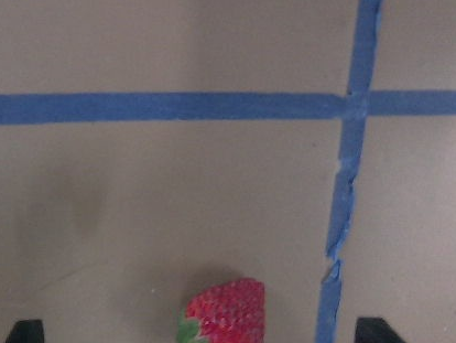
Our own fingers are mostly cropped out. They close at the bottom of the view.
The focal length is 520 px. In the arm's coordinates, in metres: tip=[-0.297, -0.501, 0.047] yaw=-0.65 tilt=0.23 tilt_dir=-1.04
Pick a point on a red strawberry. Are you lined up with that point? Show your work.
Red strawberry: at (221, 323)
Where the gripper would land: (169, 276)
Error right in the picture ≈ 0.014 m
Error up in the picture ≈ -0.008 m
Picture right, in the arm's axes = (cos(yaw), sin(yaw)) = (cos(-0.65), sin(-0.65)) = (0.796, -0.605)
Picture up, in the arm's axes = (-sin(yaw), cos(yaw)) = (0.605, 0.796)
Move = error right × picture right + error up × picture up = 0.014 × (0.796, -0.605) + (-0.008) × (0.605, 0.796) = (0.006, -0.015) m
Target = tip + move = (-0.297, -0.501) + (0.006, -0.015) = (-0.291, -0.516) m
Length of the move = √(0.006² + (-0.015)²) = 0.016 m
Lined up (within 0.02 m)? 0.016 < 0.02, so yes
